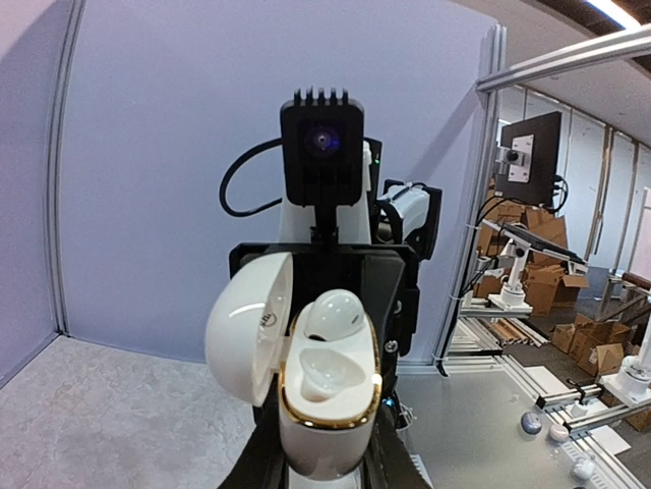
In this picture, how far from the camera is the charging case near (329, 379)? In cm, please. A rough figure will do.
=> 7
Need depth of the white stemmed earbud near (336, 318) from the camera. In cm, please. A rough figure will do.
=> 9
